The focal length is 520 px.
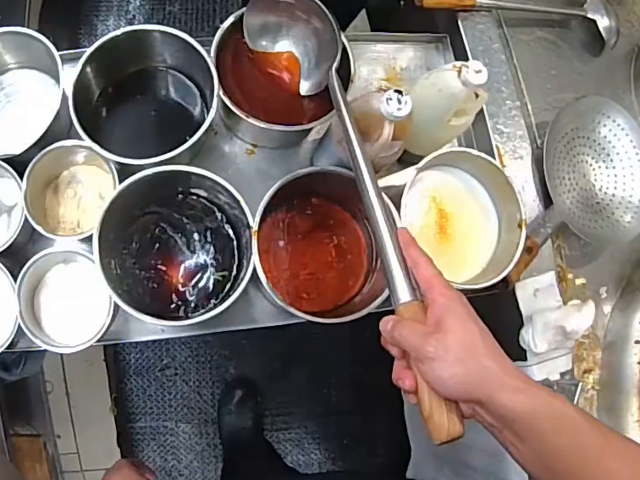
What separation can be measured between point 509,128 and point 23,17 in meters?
1.283

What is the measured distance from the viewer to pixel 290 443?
4.513 ft

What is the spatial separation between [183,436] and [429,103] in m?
1.152

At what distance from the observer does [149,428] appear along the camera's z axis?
1.311 metres

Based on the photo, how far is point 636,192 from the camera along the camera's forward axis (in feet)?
2.685

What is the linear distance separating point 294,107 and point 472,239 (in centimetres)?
29.6

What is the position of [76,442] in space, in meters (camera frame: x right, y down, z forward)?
(-0.676, 0.583, 1.273)

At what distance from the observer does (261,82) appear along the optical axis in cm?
62.7

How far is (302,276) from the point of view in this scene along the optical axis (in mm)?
665

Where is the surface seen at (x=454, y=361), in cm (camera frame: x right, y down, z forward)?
(9.5, 8.5, 35.0)

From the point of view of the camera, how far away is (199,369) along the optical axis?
137.3 centimetres

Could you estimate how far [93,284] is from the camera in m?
0.595

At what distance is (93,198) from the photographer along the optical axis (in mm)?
629

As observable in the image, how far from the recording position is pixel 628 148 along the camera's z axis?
836 mm

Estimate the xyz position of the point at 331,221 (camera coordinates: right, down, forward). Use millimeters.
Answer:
(16, -24, 680)

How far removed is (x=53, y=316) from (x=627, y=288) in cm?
95.7

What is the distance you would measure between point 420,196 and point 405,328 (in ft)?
1.116
